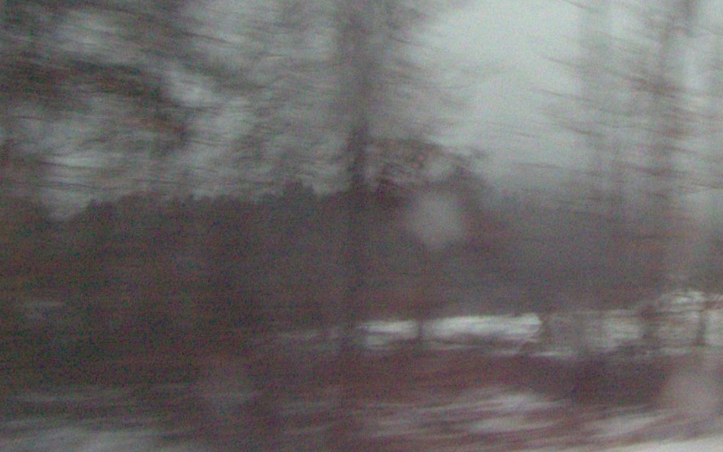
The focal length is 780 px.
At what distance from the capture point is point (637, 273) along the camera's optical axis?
1159 centimetres

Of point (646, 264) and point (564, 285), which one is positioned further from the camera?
point (564, 285)

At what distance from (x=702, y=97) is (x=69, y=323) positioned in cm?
954

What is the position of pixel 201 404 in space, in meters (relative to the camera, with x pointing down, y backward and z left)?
(2.24, -10.54, 2.03)

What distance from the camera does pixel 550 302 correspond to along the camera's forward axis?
45.4 ft

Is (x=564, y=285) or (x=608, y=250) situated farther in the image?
(x=564, y=285)

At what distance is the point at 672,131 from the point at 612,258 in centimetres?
214

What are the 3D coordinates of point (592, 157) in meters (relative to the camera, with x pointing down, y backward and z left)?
(-1.13, -12.94, -3.93)

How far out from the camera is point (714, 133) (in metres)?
9.54

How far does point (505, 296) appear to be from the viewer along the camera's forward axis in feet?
46.3

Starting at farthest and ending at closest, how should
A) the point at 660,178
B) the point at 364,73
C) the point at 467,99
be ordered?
1. the point at 467,99
2. the point at 660,178
3. the point at 364,73

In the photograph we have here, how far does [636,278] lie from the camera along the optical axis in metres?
11.7

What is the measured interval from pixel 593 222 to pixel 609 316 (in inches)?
57.2

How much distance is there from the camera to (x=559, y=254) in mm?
13912

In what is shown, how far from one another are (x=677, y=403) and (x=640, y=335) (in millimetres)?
2325

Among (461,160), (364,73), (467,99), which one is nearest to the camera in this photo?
(364,73)

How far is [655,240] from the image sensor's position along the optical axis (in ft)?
38.3

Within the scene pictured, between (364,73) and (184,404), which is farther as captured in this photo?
(184,404)

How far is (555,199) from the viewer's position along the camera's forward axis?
1197 centimetres

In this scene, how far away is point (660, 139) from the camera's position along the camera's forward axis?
1184 cm

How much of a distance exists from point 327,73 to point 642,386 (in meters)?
7.86

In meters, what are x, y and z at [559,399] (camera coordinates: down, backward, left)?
(2.74, -12.43, -3.27)

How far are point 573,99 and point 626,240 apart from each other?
12.2ft
